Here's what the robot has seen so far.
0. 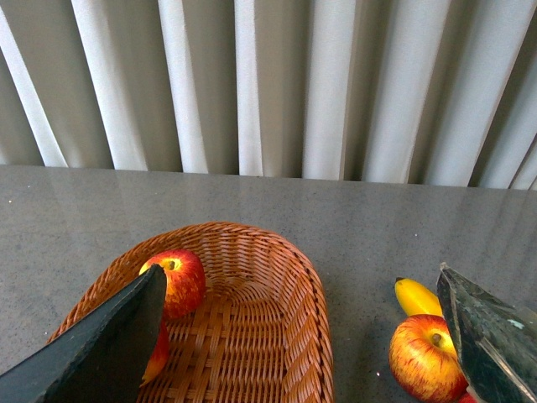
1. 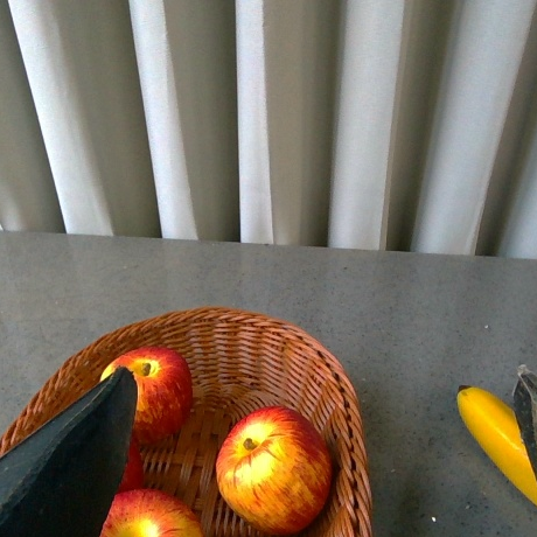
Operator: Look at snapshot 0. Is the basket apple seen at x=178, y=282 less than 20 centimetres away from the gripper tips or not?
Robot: Nope
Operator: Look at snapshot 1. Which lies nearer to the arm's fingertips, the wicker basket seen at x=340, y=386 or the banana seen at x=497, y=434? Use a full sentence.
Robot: Between the banana seen at x=497, y=434 and the wicker basket seen at x=340, y=386, the end-of-arm tool is nearest to the wicker basket.
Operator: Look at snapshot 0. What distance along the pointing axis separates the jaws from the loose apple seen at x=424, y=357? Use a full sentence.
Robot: The loose apple seen at x=424, y=357 lies ahead of the gripper tips, along the gripper axis, by 10.4 centimetres.
